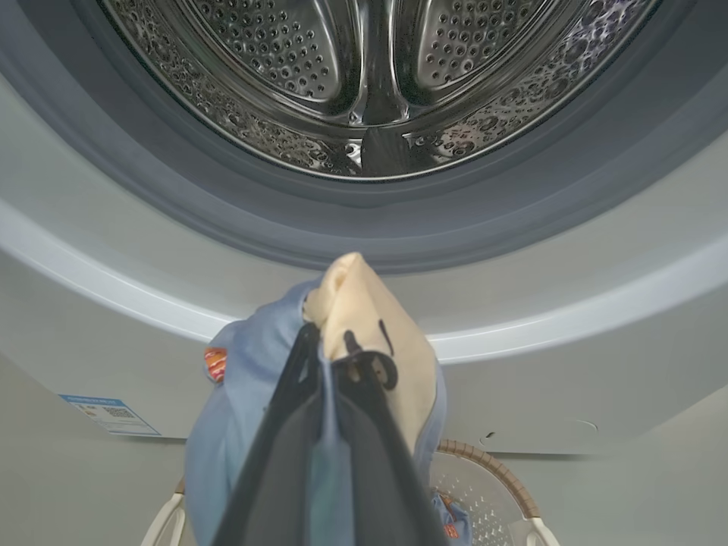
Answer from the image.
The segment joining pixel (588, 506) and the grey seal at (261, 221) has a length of 19.3 inches.
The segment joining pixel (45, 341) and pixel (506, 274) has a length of 13.0 inches.
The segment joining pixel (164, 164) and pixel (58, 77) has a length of 2.1 inches.
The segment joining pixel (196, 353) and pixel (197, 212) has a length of 4.6 inches.
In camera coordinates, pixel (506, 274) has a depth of 9.5 inches.
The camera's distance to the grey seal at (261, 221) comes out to 8.2 inches.
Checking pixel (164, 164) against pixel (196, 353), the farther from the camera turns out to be pixel (196, 353).
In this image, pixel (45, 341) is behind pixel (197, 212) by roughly 2.0 inches.
